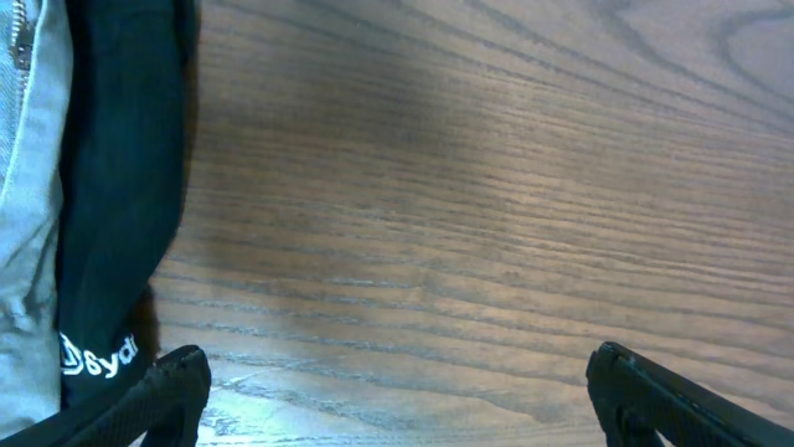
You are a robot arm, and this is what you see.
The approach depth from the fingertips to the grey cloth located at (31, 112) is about 6.9 cm.
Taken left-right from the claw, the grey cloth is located 12.7 cm left.
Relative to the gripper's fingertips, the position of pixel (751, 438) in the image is lower.
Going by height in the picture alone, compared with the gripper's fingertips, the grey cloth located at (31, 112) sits higher.
